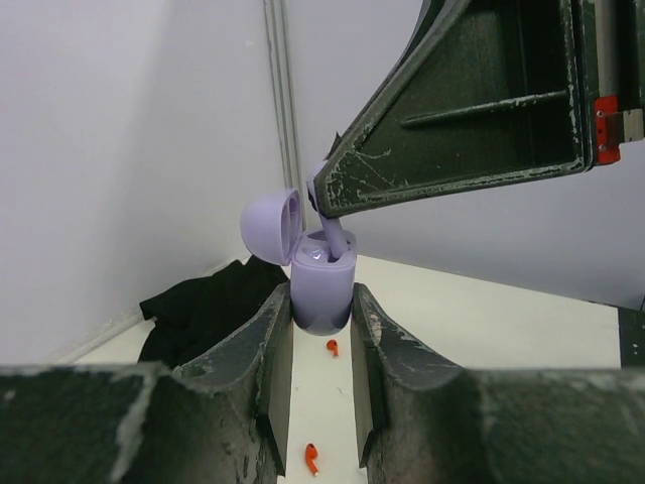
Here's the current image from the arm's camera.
which is nearer, the point at x=147, y=158 or the lavender earbud at x=331, y=235 -> The lavender earbud at x=331, y=235
Find the distance between the point at x=133, y=340 and the camera. Round it. Spell it out. -> Sixty-four centimetres
Of the point at x=79, y=218 and the small lavender charging case at x=323, y=287, is the latter farther from the camera? -> No
By how much does the camera's distance to the point at x=416, y=36 exceed its distance to the point at x=231, y=400? Round it. Spell it out. -> Ten centimetres
Say the depth of the point at x=613, y=133. Round it. Spell it out. -> Eleven centimetres
Estimate the camera's range to the point at x=555, y=84. Round it. Spell it out. -> Eleven centimetres
Please compute the straight-line distance between the lavender earbud at x=331, y=235 and the small lavender charging case at x=323, y=287. Round it. Spell it out. -> Two centimetres
